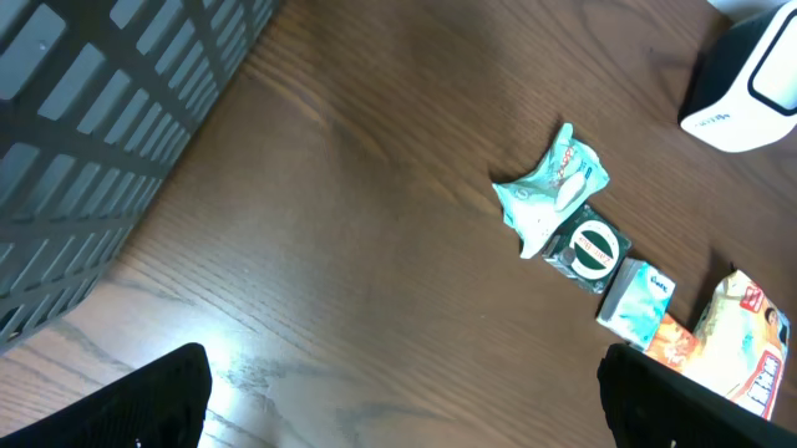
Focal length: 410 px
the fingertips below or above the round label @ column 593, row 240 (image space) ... below
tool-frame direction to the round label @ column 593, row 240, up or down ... down
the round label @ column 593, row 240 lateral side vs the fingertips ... right
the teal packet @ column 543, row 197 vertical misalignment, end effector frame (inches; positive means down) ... 2.6
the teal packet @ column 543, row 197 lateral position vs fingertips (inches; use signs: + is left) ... -5.0
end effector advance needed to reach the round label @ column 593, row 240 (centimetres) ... 26.6
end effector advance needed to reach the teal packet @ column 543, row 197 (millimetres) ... 267
